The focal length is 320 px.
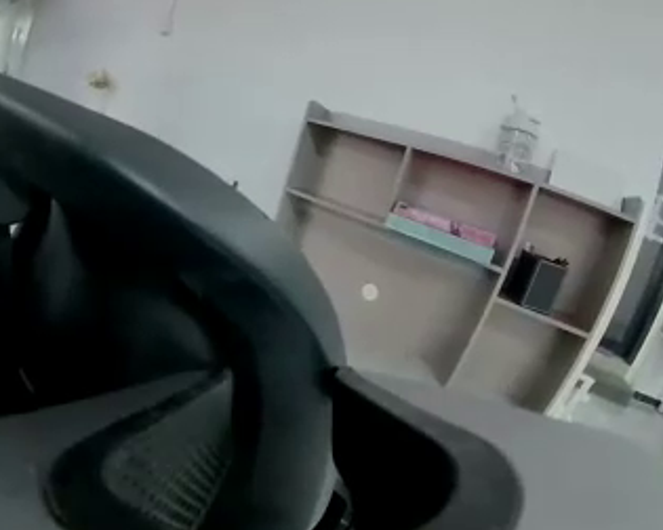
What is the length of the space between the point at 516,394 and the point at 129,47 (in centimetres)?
227.2

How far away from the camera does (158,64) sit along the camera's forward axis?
118.1cm

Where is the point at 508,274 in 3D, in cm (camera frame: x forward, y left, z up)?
(76.7, -44.4, -3.2)

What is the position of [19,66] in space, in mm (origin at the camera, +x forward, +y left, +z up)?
(2001, 3323, 2063)

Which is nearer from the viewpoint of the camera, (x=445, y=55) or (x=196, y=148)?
(x=445, y=55)

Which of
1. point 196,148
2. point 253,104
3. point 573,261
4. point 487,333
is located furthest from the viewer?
point 196,148

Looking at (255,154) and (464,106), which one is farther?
(255,154)

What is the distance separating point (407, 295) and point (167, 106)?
4.186 ft

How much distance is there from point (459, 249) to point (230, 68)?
3.439ft

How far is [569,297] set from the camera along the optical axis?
750mm

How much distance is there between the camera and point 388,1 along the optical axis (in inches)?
30.99

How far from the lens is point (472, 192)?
821 millimetres

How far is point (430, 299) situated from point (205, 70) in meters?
1.217

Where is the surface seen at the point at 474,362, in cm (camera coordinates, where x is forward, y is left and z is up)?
(88.6, -41.0, -28.3)

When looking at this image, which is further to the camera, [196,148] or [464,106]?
[196,148]

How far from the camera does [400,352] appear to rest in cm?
96.2

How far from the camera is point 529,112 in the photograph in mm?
721

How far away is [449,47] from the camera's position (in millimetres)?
760

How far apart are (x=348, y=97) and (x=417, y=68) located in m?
0.227

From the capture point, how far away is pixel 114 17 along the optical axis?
1283mm

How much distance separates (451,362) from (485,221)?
1.305 feet

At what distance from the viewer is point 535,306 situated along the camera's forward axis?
0.696m

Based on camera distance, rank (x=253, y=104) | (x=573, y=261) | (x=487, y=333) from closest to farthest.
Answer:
(x=573, y=261), (x=487, y=333), (x=253, y=104)
